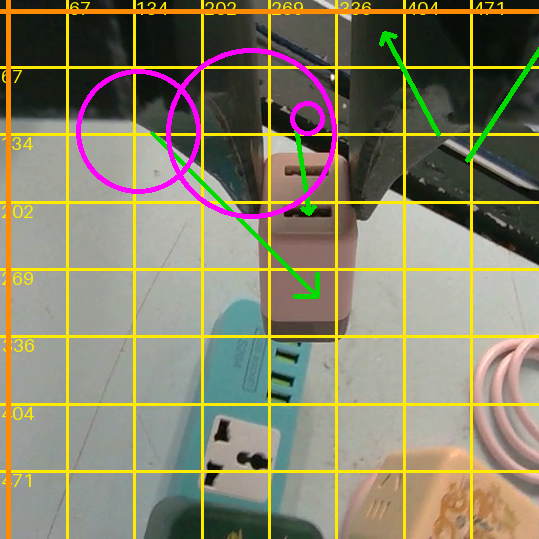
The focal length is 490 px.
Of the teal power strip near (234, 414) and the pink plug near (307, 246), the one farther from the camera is the teal power strip.
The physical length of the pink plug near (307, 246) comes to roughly 54 mm.
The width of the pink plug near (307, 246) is 24 mm.
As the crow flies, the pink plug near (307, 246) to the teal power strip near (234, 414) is 139 mm.
